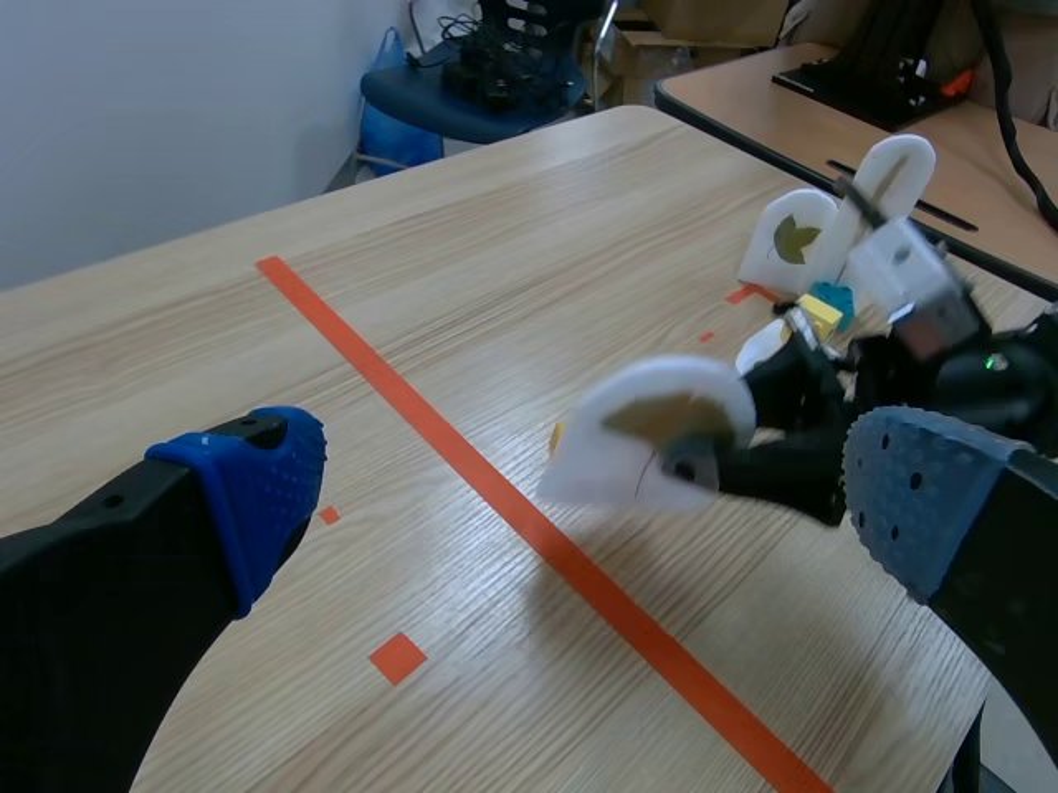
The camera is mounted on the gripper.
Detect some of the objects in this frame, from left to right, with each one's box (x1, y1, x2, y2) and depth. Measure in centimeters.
- blue plastic bag: [359, 28, 443, 175]; 194.7 cm
- blue chair: [360, 0, 608, 144]; 152.7 cm
- cardboard box: [598, 12, 747, 107]; 222.8 cm
- black monitor stand: [772, 0, 960, 132]; 95.2 cm
- yellow block: [797, 294, 843, 342]; 47.6 cm

